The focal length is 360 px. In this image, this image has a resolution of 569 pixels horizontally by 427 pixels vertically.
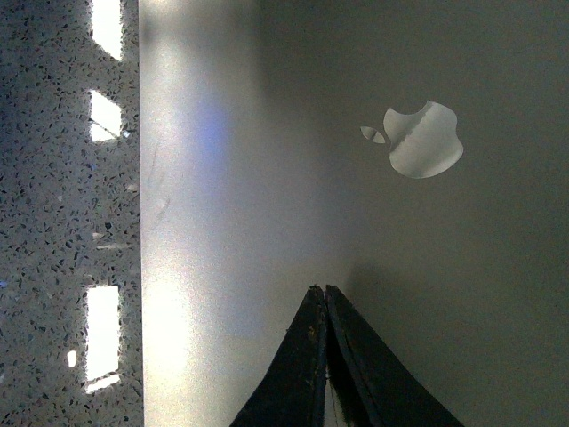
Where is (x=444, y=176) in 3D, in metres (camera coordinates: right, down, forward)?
(0.060, -0.015, 0.132)

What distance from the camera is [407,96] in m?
0.140

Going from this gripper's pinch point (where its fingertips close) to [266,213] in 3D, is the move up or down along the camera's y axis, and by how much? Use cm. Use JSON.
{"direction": "up", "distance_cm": 2.4}

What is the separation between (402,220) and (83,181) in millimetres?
133

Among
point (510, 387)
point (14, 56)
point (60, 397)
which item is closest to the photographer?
point (510, 387)

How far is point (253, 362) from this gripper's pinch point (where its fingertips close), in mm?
37

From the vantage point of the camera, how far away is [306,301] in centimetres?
8.9

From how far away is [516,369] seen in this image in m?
0.116

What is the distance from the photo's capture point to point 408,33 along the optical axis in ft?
0.474

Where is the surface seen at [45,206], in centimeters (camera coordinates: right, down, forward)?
(-10.4, -0.5, 15.2)

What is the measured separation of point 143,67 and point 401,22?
112mm

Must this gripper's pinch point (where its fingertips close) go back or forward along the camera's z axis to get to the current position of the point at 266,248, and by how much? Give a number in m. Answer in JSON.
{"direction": "forward", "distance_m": 0.024}

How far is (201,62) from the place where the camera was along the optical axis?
0.151m

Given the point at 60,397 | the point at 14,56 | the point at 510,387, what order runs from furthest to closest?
the point at 14,56, the point at 60,397, the point at 510,387

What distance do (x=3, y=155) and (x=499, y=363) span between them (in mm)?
216

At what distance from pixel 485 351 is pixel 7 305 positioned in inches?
7.26

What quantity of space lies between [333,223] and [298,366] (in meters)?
0.065

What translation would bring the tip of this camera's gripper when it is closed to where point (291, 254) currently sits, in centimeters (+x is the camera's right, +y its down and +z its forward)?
(-0.6, -1.0, 2.3)

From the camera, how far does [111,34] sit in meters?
0.165

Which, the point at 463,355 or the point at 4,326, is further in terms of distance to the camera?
the point at 4,326

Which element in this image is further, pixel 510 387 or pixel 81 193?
pixel 81 193

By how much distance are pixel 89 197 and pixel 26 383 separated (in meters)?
0.078

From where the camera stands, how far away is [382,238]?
124 millimetres

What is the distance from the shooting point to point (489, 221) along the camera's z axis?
4.99 inches

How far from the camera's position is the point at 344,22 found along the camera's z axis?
145 millimetres

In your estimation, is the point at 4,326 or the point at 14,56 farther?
the point at 14,56

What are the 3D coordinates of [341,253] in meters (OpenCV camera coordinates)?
(0.020, 0.012, 0.122)
